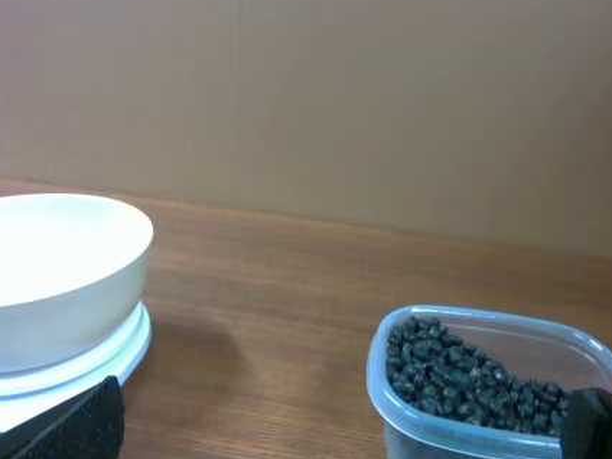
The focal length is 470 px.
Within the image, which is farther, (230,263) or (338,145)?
(338,145)

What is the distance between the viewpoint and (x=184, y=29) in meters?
0.59

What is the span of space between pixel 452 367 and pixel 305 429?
109mm

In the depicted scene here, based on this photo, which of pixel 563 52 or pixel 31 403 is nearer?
pixel 31 403

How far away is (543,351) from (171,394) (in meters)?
0.27

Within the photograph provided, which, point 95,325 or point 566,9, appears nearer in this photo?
point 95,325

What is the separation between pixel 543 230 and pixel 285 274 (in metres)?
0.35

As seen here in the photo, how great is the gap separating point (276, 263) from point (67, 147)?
14.55 inches

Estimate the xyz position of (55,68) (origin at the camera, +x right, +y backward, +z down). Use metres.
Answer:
(-0.323, -0.642, -0.209)

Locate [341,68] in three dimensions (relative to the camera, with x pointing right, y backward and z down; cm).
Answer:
(4.4, -56.6, -19.4)

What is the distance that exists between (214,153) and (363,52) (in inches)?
9.30

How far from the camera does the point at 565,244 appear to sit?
0.59m

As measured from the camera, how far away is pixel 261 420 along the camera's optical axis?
326 mm

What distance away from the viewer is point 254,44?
1.891ft

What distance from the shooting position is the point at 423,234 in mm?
619

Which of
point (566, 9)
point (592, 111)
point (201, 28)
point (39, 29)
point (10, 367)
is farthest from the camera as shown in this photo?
point (39, 29)

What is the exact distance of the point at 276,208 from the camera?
0.66m

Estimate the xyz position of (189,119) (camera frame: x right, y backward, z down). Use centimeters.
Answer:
(-14.9, -63.1, -14.4)

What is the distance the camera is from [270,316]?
437 mm

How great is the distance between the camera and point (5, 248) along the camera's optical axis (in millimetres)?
387

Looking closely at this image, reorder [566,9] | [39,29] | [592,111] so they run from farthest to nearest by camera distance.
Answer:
[39,29] > [592,111] > [566,9]

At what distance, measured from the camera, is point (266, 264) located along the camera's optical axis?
0.53 meters

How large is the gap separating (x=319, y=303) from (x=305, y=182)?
22.0 centimetres
